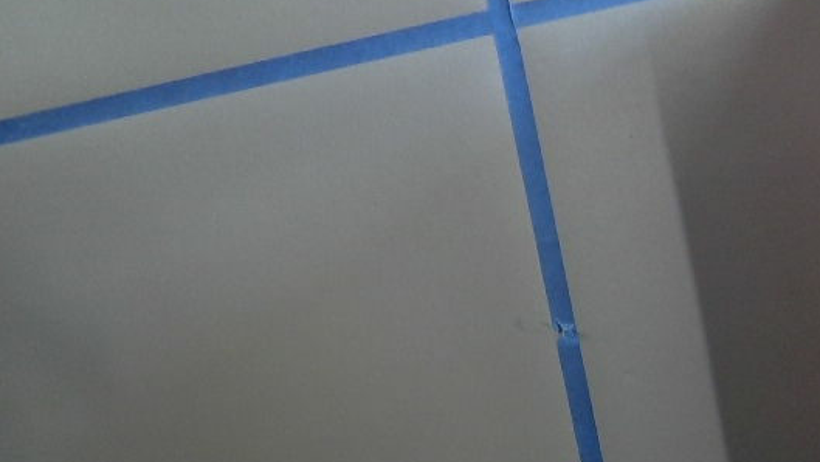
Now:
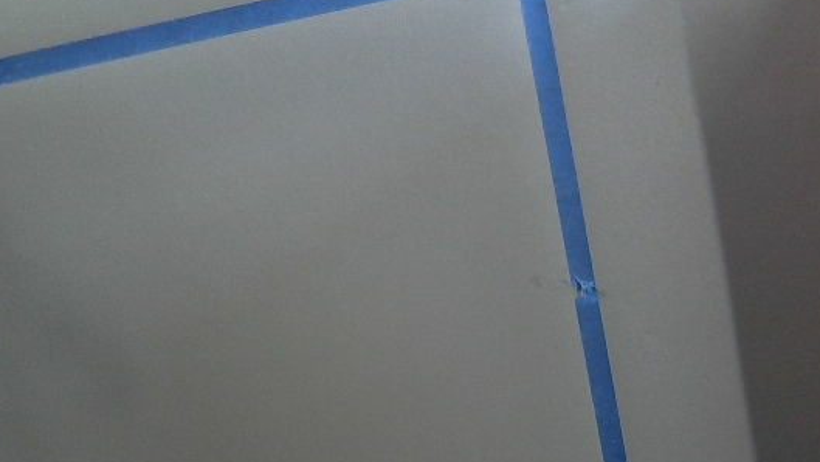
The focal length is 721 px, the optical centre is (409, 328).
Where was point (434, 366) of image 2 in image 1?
[423, 408]
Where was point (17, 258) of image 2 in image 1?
[20, 309]
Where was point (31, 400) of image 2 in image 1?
[33, 446]
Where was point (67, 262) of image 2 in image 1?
[68, 313]
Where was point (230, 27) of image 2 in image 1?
[223, 88]
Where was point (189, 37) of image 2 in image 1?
[184, 98]
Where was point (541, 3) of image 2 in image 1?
[519, 63]
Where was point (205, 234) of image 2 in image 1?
[200, 284]
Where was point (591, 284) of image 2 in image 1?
[572, 327]
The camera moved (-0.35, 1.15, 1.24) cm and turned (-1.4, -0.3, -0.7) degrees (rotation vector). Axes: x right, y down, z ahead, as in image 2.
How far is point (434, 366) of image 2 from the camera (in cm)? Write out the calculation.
In image 1: (423, 408)
Lens distortion: small
Corrected for the turn = (423, 408) rotated by (1.4, 0.3, 0.7) degrees = (426, 390)
Disparity in y = 390 - 366 = 24 px
Pixels from centre = 390 - 328 = 62 px
Depth = (focal length * move down - pixels from centre * move ahead) / disparity = (721 * 1.15 - 62 * 1.24) / 24 = (829.15 - 76.88) / 24 = 752.27 / 24 = 31.3 cm
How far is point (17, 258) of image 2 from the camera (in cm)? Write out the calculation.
In image 1: (20, 309)
Lens distortion: small
Corrected for the turn = (20, 309) rotated by (1.4, 0.3, 0.7) degrees = (25, 287)
Disparity in y = 287 - 258 = 29 px
Pixels from centre = 287 - 328 = -41 px
Depth = (focal length * move down - pixels from centre * move ahead) / disparity = (721 * 1.15 - (-41) * 1.24) / 29 = (829.15 - (-50.84)) / 29 = 879.99 / 29 = 30.3 cm
